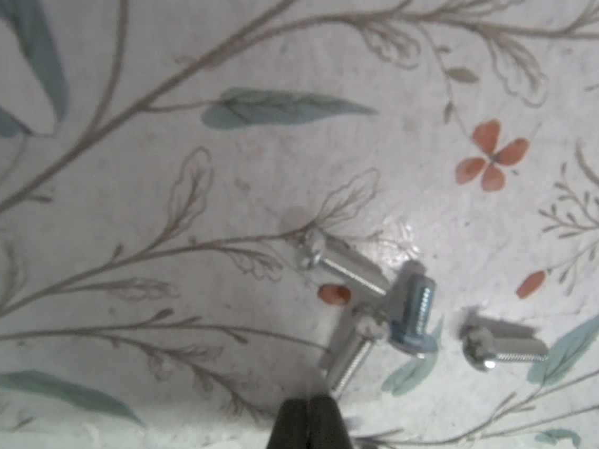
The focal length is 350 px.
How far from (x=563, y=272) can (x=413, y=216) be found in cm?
4.5

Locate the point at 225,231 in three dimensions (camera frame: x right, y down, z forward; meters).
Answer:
(-0.014, 0.001, 0.069)

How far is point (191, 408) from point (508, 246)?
8.2 cm

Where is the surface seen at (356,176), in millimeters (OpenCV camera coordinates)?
(11, -8, 66)

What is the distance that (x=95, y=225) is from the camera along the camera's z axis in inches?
2.62

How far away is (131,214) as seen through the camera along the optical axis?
6.6 cm

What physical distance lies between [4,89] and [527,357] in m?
0.12

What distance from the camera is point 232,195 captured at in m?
0.07

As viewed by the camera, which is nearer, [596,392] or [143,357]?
[143,357]

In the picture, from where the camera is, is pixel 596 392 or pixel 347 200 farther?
pixel 596 392

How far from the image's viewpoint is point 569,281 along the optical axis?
8.4 centimetres

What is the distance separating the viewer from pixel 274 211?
0.223ft

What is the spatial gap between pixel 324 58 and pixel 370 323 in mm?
52

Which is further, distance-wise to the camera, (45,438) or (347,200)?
(45,438)

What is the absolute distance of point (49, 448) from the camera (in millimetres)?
92

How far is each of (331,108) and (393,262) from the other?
0.03 metres

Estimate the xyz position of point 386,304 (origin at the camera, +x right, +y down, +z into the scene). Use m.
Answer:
(0.019, 0.017, 0.078)

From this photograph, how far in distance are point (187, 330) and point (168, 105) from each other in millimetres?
44

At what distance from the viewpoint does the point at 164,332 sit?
78mm

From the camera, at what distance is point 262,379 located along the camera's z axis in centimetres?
8.4

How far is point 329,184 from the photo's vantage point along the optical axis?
0.216ft
